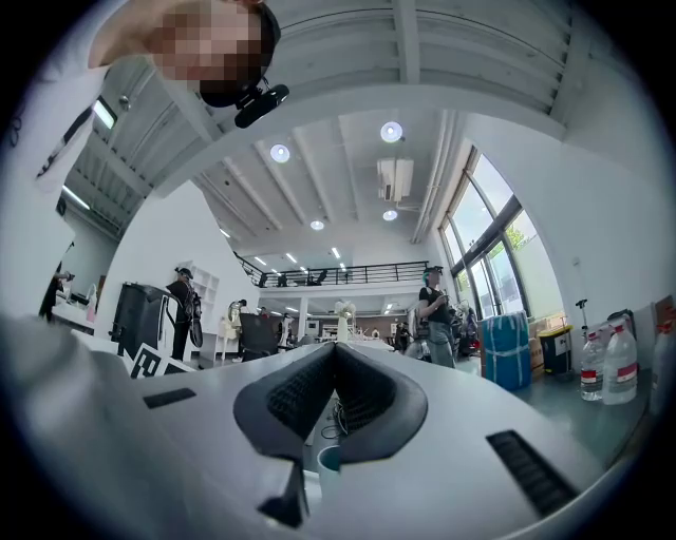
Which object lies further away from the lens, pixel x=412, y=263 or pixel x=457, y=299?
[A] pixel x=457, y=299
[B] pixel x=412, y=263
B
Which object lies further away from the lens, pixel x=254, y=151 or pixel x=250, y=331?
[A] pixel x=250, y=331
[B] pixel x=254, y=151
B
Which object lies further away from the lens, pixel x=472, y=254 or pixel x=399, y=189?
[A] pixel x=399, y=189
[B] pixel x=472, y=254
A
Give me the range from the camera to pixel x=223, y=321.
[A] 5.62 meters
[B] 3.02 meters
B
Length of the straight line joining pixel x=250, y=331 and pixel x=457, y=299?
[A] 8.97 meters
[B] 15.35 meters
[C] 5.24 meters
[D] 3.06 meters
C
